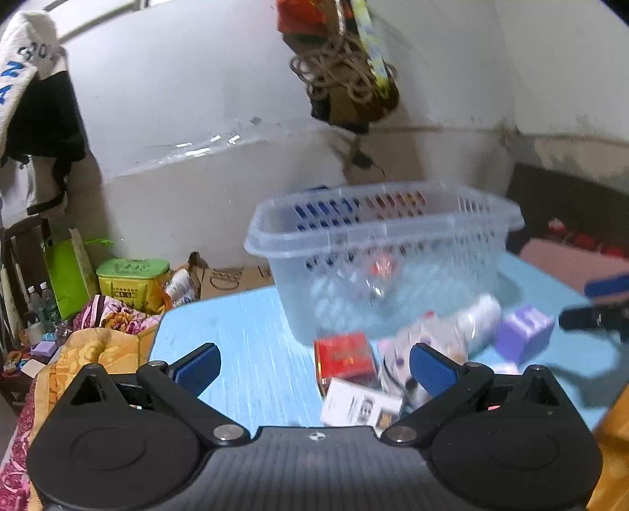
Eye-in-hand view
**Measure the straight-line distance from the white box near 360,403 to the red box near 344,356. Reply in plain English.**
Close to 2.3 inches.

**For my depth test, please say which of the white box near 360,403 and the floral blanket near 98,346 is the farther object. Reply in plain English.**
The floral blanket, I'd say.

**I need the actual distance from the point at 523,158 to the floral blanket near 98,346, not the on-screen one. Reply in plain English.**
Best guess: 70.8 inches.

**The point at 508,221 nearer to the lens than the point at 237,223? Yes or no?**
Yes

